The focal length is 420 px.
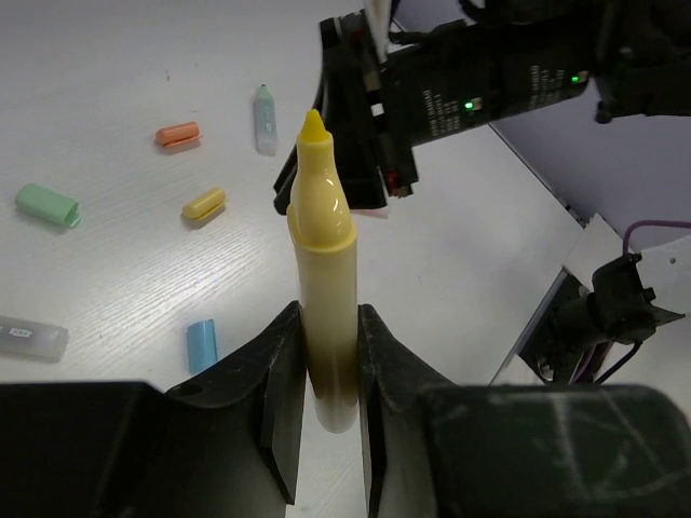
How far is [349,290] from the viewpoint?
0.357 feet

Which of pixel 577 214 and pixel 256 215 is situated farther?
pixel 577 214

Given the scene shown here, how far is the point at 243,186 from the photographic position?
45.6cm

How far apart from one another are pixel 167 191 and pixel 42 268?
0.419ft

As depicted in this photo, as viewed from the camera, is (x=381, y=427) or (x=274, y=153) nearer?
(x=381, y=427)

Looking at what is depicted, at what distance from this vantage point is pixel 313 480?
0.349 meters

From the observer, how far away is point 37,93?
0.399 m

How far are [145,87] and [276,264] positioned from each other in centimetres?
24.5

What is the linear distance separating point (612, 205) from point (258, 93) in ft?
2.057

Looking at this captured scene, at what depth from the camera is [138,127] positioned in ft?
1.414

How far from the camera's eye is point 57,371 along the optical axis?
31.0cm

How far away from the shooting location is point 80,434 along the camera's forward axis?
32 mm

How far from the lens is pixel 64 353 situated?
0.317 meters

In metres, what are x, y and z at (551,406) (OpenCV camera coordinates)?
(0.016, 0.011, 0.033)

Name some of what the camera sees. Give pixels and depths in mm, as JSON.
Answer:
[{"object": "pen", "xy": [322, 248], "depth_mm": 98}]

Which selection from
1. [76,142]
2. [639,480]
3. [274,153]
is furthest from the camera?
[274,153]

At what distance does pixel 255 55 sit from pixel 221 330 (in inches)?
15.00

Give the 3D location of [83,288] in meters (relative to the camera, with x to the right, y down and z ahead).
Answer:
(-0.217, 0.019, 0.343)
